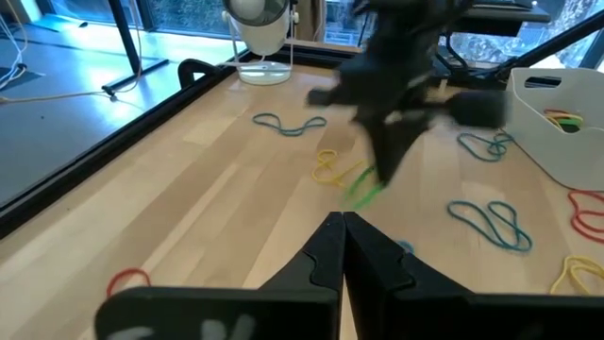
Tell me the distance from the camera to pixel (254, 26).
51.2 cm.
I need the actual distance from pixel (399, 43) to pixel (295, 263), not the on-screen one.
24.7 cm.
Looking at this photo, would you say pixel (37, 127) is nearer to the camera than pixel (390, 250)?
No.
